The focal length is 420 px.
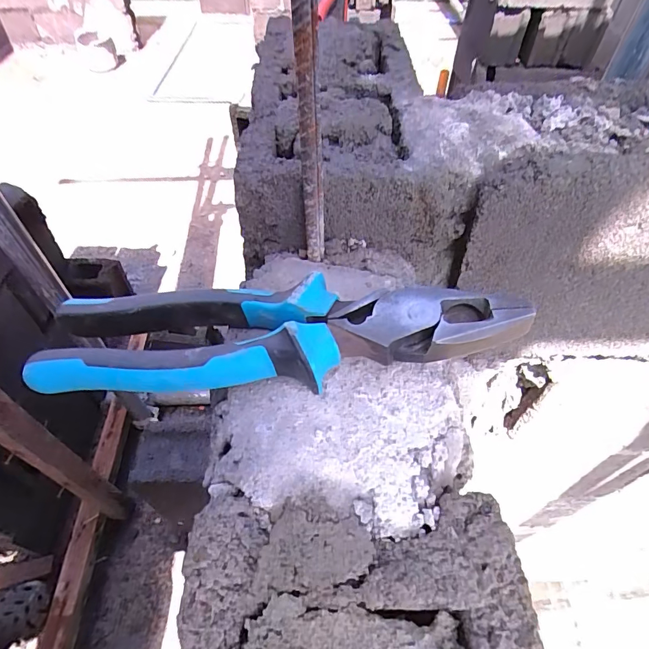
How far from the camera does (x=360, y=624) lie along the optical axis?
5.38 inches

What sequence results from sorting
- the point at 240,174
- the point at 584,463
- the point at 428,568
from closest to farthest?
the point at 428,568 < the point at 240,174 < the point at 584,463

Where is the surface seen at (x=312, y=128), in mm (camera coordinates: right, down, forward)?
(-5, -88, 186)

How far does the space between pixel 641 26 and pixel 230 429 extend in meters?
0.663

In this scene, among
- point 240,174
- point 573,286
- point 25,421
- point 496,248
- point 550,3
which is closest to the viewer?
point 240,174

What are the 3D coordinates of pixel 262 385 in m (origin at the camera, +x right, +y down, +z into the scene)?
(-0.029, 0.029, 0.196)

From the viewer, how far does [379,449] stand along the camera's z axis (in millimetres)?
174

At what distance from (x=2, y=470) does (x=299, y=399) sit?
0.982 metres

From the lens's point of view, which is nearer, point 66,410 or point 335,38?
point 335,38

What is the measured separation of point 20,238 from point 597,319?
82.4 centimetres

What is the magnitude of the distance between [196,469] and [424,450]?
70.0 centimetres

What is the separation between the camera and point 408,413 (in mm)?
186

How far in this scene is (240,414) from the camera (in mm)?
187

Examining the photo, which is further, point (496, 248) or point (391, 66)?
point (391, 66)

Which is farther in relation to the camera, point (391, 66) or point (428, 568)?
point (391, 66)

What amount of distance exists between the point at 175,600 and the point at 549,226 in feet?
3.802

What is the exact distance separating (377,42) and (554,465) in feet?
1.905

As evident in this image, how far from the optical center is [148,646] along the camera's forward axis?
0.926m

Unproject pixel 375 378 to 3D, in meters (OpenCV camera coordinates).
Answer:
(0.024, 0.025, 0.198)

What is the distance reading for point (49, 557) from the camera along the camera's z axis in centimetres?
100.7

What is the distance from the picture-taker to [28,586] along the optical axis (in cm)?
96.4

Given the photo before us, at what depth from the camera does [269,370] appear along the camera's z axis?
186 millimetres

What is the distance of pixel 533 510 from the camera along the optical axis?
0.773 meters
